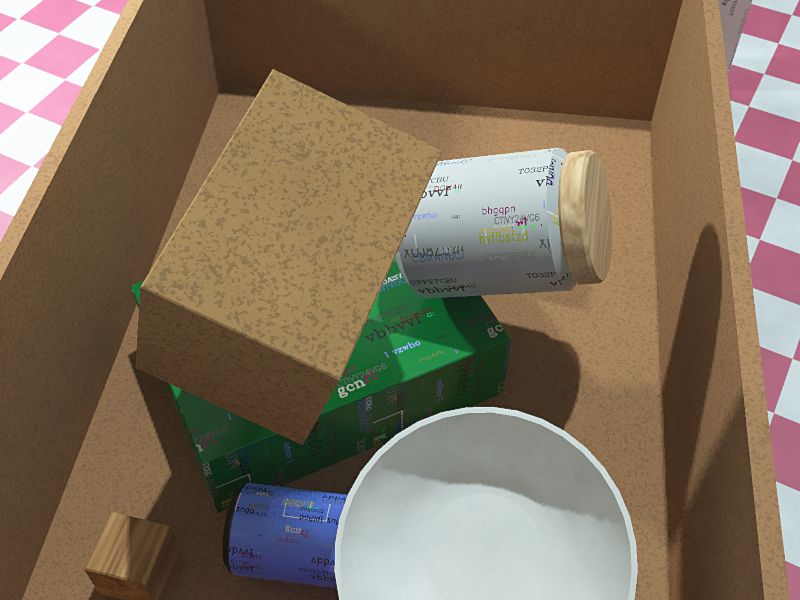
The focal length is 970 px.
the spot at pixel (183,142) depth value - 0.777 m.
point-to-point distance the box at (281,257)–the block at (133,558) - 0.218 m.
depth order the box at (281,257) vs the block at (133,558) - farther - The block.
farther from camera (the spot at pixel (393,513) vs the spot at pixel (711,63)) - The spot at pixel (711,63).
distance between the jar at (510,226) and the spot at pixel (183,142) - 0.341 m.
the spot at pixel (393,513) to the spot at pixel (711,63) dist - 0.347 m.
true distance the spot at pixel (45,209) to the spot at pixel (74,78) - 0.372 m.
